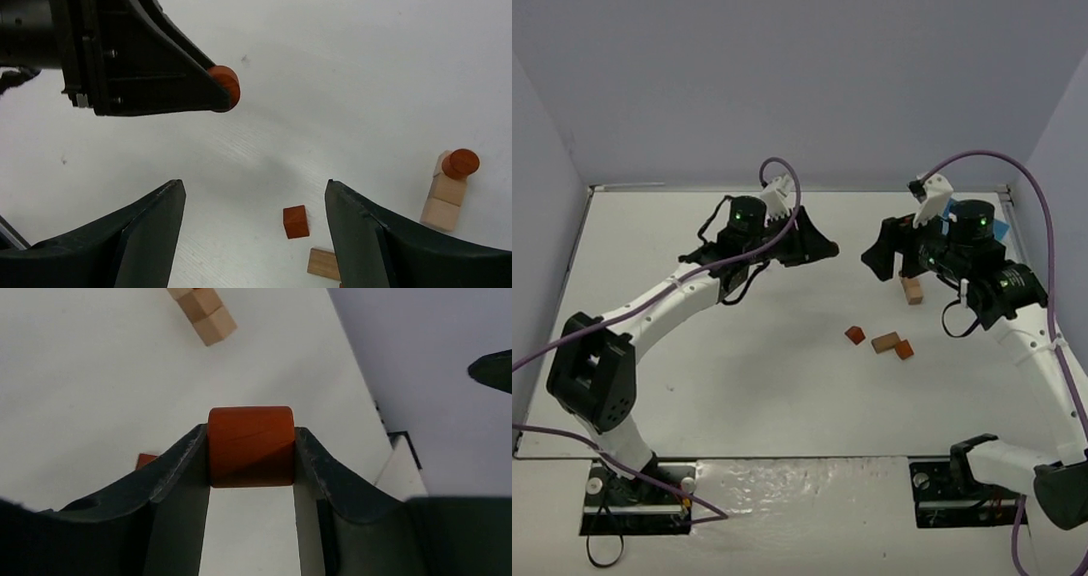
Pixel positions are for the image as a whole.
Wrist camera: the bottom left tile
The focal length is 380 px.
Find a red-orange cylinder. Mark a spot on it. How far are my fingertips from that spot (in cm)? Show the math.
Where the fingertips would meet: pixel (252, 434), depth ≈ 14.9 cm
Red-orange cylinder: pixel (250, 446), depth ≈ 12.3 cm
Forward = object depth − fingertip depth = 12.3 − 14.9 = -2.6 cm
Right of the fingertips ≈ 0.0 cm
Down from the fingertips ≈ 0.1 cm
Straight-line distance = √(forward² + right² + down²) = √((-2.6)² + 0.0² + 0.1²) = 2.6 cm
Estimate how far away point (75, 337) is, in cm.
32.2
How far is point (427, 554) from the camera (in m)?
0.036
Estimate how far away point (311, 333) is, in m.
0.577
